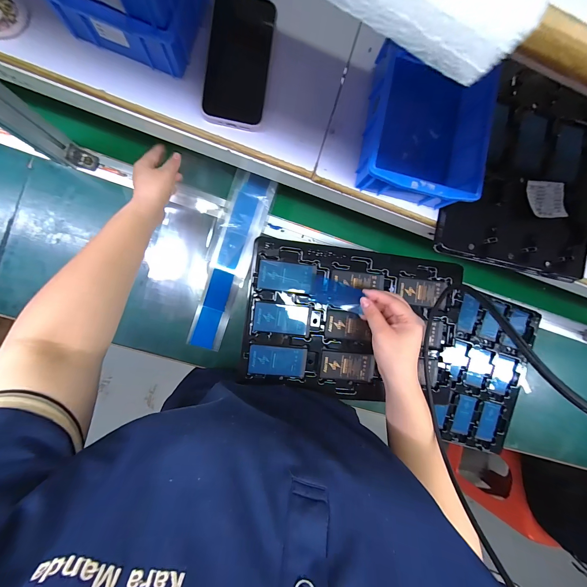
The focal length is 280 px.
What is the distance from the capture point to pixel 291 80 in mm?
326

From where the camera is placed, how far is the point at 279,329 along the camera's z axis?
0.403m

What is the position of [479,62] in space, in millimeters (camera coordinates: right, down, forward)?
(51, -63, 75)

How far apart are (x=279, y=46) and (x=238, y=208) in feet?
0.843

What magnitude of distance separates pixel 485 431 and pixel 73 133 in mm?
989

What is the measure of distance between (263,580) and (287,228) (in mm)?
506

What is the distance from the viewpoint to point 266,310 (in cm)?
39.9

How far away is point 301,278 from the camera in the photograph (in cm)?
40.4

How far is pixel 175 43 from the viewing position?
0.897 ft

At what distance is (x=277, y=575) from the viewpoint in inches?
6.06

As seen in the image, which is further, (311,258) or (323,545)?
(311,258)

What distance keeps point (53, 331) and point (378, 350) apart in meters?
0.344

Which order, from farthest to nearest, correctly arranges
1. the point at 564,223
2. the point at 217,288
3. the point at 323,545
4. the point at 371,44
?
the point at 217,288
the point at 564,223
the point at 371,44
the point at 323,545

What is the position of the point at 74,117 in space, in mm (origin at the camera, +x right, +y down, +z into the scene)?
(-369, -298, 465)

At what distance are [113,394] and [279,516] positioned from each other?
50.08 inches

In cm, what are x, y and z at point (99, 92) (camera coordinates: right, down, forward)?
(-21.1, -21.8, 30.0)

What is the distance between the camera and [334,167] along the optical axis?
34.2 centimetres

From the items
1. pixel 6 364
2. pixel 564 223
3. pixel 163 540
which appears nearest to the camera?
pixel 163 540

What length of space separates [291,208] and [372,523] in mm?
502

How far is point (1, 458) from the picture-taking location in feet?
0.549

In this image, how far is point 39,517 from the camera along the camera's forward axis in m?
0.154

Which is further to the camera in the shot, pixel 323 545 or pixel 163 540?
pixel 323 545

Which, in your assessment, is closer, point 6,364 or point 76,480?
point 76,480
